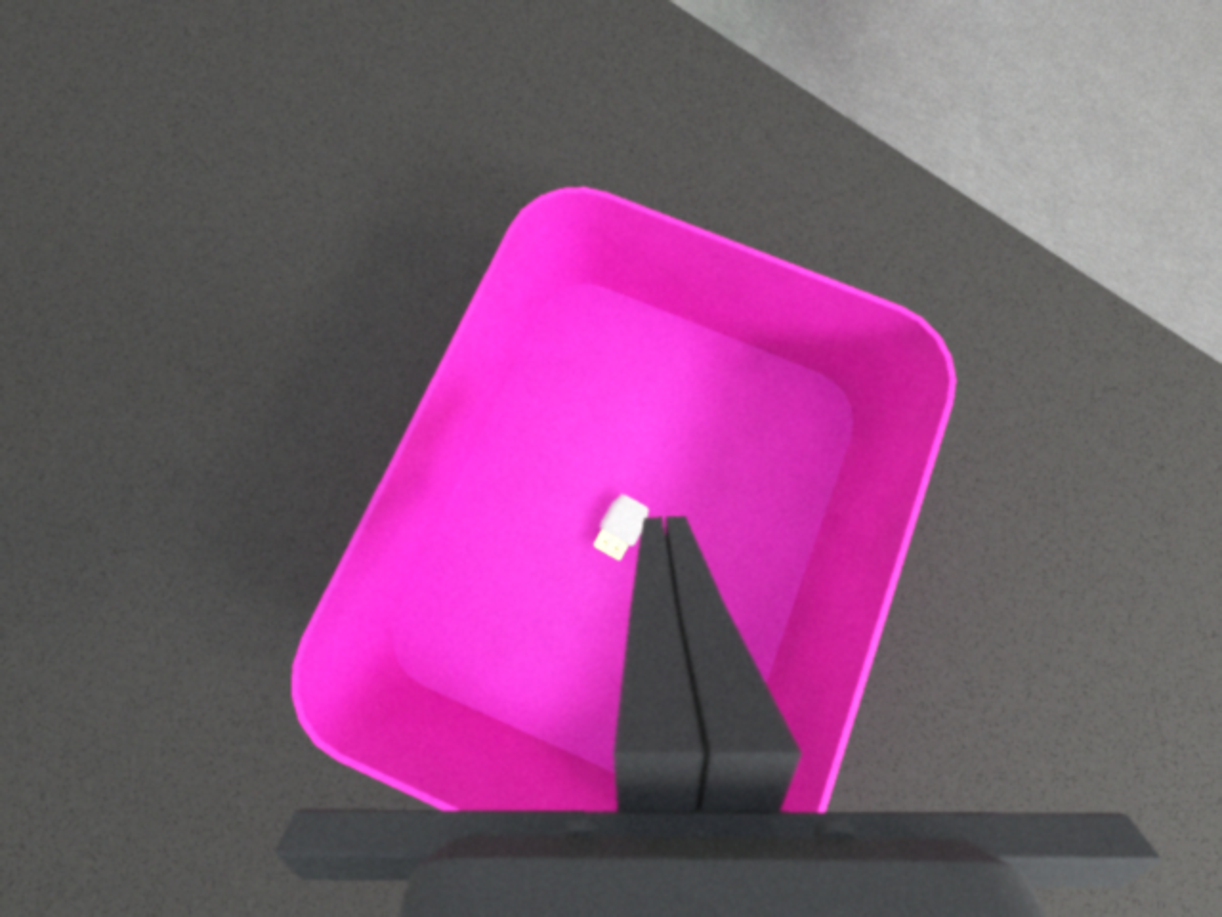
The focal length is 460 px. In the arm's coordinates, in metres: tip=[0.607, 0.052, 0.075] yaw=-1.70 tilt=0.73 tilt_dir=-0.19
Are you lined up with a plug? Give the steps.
Plug: at (621, 526)
Where the gripper would land if lowered straight down: (638, 534)
Error right in the image: about -0.009 m
Error up in the image: about 0.004 m
Image right, in the arm's axes = (cos(yaw), sin(yaw)) = (cos(-1.70), sin(-1.70)) = (-0.129, -0.992)
Image up, in the arm's axes = (-sin(yaw), cos(yaw)) = (0.992, -0.129)
Move = error right * image right + error up * image up = -0.009 * (-0.129, -0.992) + 0.004 * (0.992, -0.129) = (0.005, 0.008) m
New position = tip + move = (0.607, 0.052) + (0.005, 0.008) = (0.612, 0.060) m
Distance to move = sqrt(0.005^2 + 0.008^2) = 0.009 m
Lined up (within 0.02 m)? 0.009 < 0.02, so yes
